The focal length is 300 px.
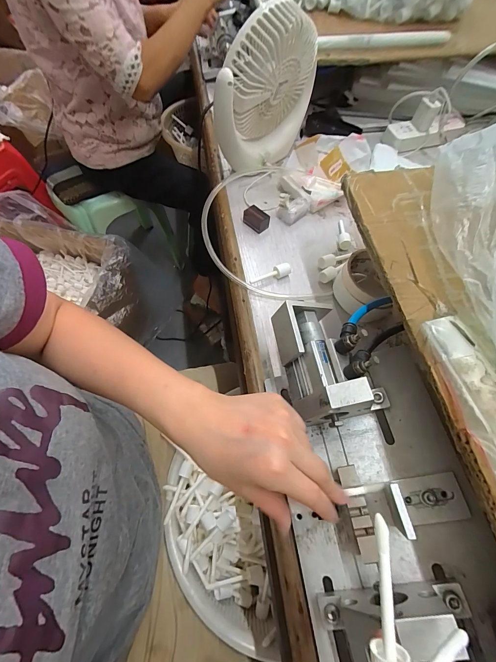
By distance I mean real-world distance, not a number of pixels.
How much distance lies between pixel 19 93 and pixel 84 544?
1.635m

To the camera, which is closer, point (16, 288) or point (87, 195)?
point (16, 288)

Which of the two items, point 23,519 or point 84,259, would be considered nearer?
point 23,519

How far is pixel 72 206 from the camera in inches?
35.82

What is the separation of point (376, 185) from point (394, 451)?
0.949 ft

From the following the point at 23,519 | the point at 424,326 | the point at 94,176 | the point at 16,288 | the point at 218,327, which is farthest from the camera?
the point at 218,327

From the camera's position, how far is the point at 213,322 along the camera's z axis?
3.803 feet

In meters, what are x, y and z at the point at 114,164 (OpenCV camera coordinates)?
(-0.367, -0.457, 0.818)

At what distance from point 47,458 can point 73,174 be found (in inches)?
38.77

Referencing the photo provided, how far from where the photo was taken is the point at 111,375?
0.264m

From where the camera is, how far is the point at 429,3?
0.588 metres

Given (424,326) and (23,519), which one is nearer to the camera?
(23,519)

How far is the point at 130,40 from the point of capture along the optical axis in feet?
1.856

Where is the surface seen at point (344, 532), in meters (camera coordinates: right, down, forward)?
(0.088, 0.183, 0.278)

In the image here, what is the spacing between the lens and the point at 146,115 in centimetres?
78.2

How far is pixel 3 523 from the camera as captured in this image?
0.168m

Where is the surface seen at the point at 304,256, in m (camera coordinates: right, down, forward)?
(0.086, -0.115, 0.466)

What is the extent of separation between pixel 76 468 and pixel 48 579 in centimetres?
6.2

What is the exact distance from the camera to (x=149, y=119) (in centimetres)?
79.7

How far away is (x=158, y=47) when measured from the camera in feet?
2.255

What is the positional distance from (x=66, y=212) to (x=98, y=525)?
0.990 m

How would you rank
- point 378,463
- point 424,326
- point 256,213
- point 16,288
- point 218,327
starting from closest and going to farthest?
point 16,288 < point 424,326 < point 378,463 < point 256,213 < point 218,327

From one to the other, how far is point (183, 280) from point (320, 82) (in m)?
0.865
